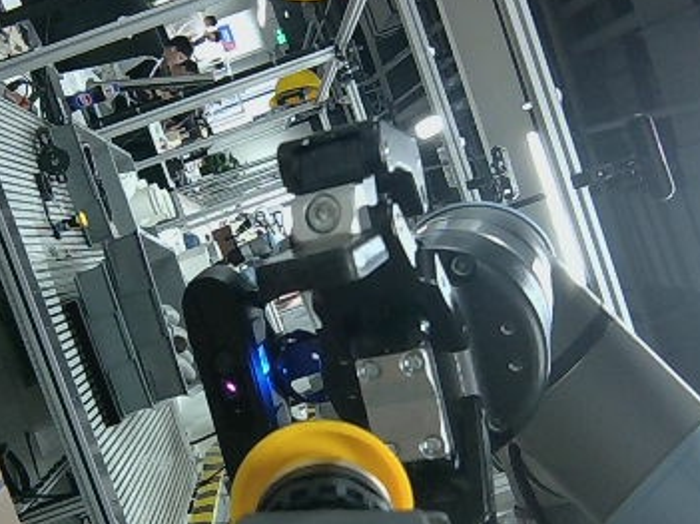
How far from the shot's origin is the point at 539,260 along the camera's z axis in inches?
13.47

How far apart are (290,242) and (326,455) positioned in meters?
0.103

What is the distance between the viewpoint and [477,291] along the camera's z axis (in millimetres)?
306

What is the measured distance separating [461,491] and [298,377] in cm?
6.2

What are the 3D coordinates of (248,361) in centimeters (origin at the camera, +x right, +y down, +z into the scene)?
(-3.2, 3.1, 28.7)

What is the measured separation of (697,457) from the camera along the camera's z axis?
0.430 m

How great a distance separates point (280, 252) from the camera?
11.28 inches

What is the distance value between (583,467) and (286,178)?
0.265m

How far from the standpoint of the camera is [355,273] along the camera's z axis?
249 millimetres

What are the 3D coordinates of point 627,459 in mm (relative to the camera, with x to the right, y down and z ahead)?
(126, 90, 434)

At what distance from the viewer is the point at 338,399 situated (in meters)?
0.281

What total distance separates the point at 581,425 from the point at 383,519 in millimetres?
304

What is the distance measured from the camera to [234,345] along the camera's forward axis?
0.951ft

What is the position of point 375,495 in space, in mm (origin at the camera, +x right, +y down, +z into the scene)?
(5, 44, 175)

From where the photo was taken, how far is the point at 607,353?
17.06 inches

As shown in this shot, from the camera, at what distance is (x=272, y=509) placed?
169 millimetres

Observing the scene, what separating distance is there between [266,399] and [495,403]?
2.95 inches
